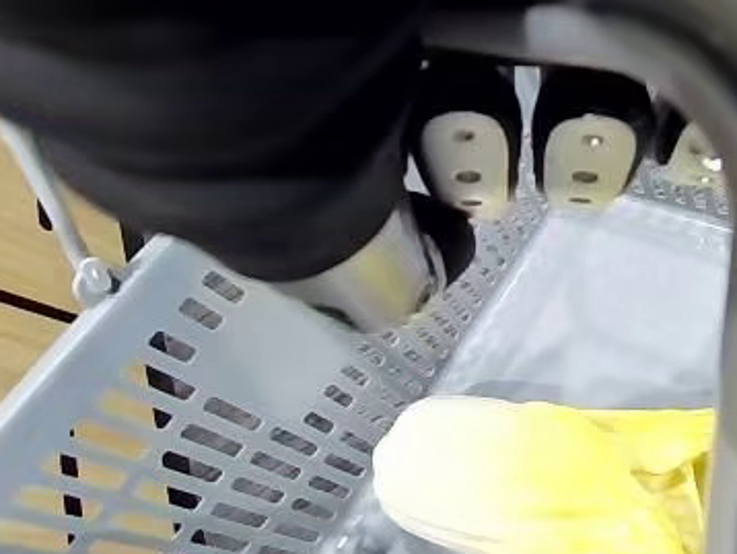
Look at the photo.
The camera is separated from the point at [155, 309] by 27.8cm.
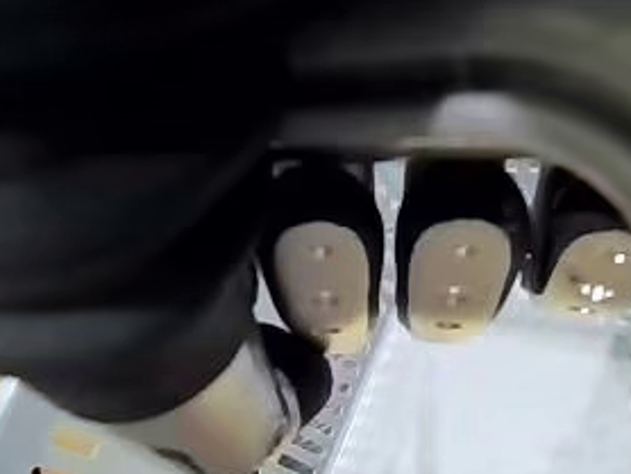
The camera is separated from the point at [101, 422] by 8.6cm.
